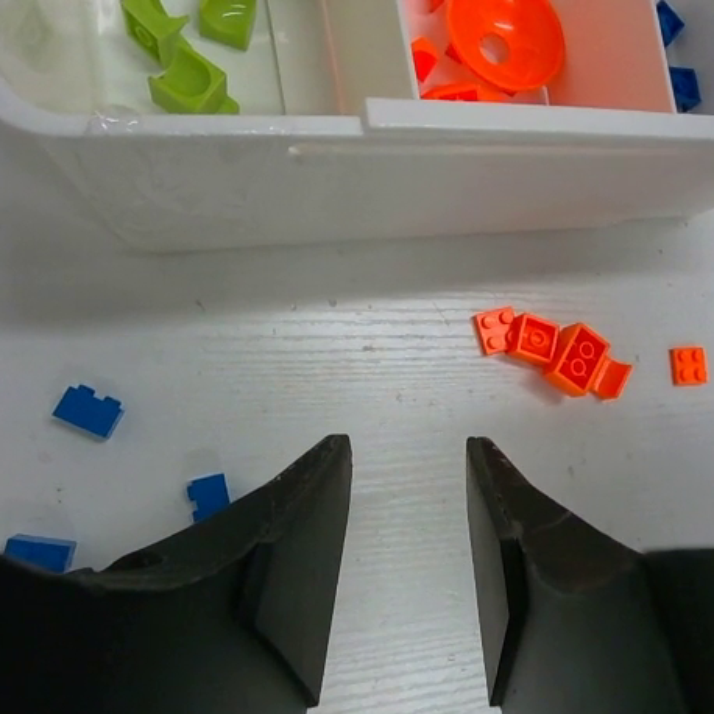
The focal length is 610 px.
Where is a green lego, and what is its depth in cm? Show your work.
Position in the image: (215, 27)
Edge pixels: (200, 25), (253, 25)
Apparent span = 253 - 200 = 53 px
Actual span ≈ 1.7 cm
Depth = focal length * actual span / apparent span = 610 * 1.7 / 53 = 19.6 cm
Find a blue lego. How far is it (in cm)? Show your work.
Position in the image: (91, 413)
Edge pixels: (63, 398), (116, 423)
Apparent span = sqrt((116 - 63)^2 + (423 - 398)^2) = 59 px
Actual span ≈ 1.6 cm
Depth = focal length * actual span / apparent span = 610 * 1.6 / 59 = 16.5 cm
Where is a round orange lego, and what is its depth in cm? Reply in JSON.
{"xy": [510, 39], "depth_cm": 22.5}
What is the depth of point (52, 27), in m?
0.19
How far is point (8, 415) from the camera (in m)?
0.18
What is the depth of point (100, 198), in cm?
14.0
